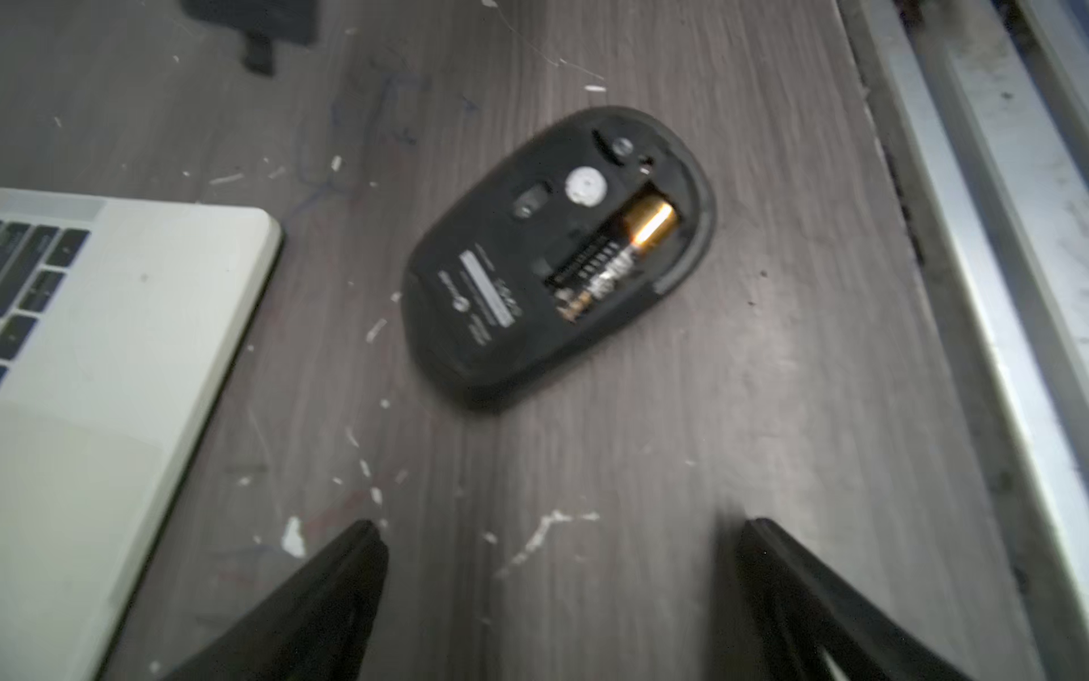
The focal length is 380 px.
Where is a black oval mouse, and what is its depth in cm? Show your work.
Position in the image: (576, 235)
Opposite edges: (490, 172), (609, 333)
Size in the image = √((609 − 490)² + (333 − 172)²) = 200 px
Real size ≈ 5.8 cm
Distance from the camera = focal length × real size / size in the image = 380 × 5.8 / 200 = 11.0 cm
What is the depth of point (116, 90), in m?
0.208
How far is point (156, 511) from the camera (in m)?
0.120
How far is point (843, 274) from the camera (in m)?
0.117
